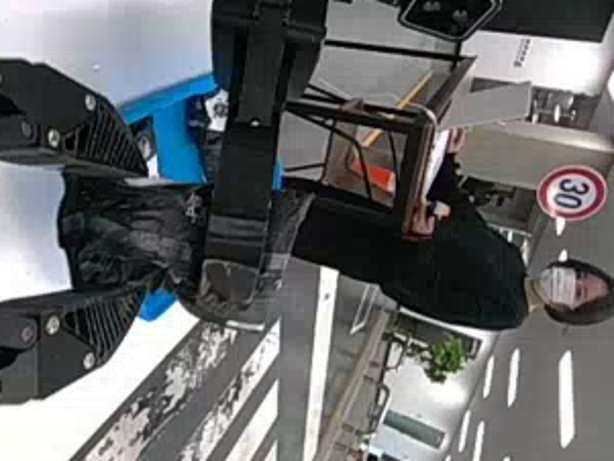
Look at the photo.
- Find the depth of the spot at (612, 347).
(a) 7.8 feet
(b) 13.8 feet
- b
- i need the depth for the spot at (298, 321)
(a) 63.0 feet
(b) 28.8 feet
(c) 13.2 feet
- c
- is the spot at (578, 172) behind the spot at (311, 304) depth-wise
(a) No
(b) Yes
- a
- Compare the spot at (586, 300) with the spot at (245, 441): which one is closer to the camera?
(a) the spot at (245, 441)
(b) the spot at (586, 300)
- b
